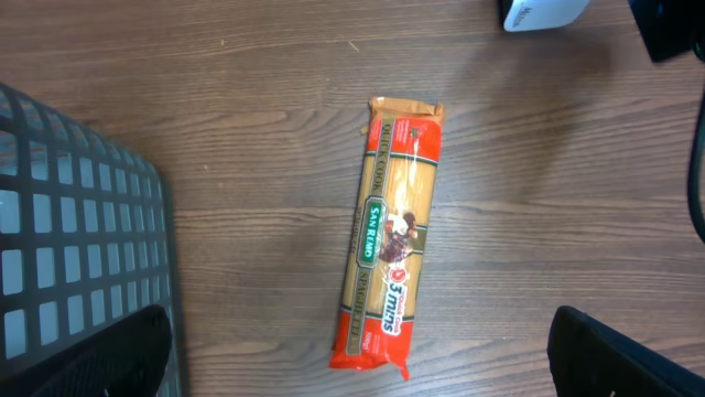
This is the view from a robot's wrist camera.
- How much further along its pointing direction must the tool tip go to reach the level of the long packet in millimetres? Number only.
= 276
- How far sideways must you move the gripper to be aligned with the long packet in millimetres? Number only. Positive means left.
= -42
